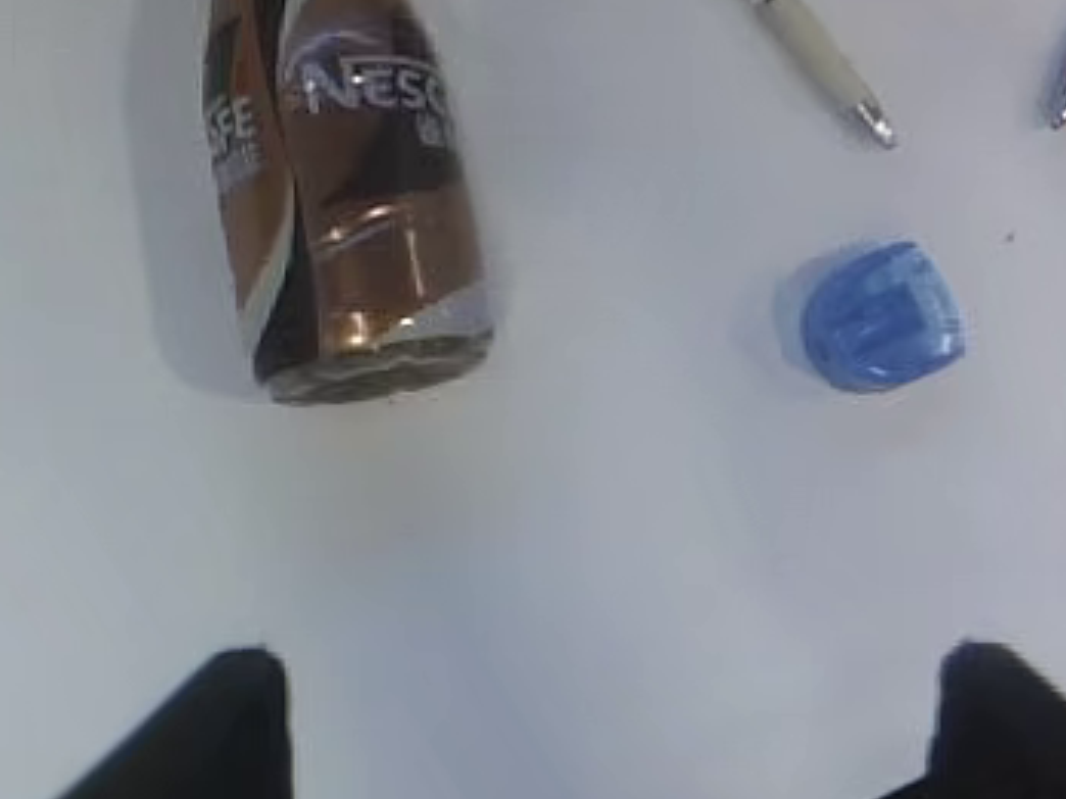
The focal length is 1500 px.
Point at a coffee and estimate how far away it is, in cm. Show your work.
Pixel: (326, 99)
Edge pixels: (201, 92), (436, 51)
Span in pixels = sqrt((436 - 201)^2 + (92 - 51)^2) = 239 px
True span ≈ 5.5 cm
Distance = focal length * true span / span in pixels = 1500 * 5.5 / 239 = 34.5 cm
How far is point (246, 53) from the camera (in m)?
0.340
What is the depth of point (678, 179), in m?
0.411
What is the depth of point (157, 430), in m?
0.371
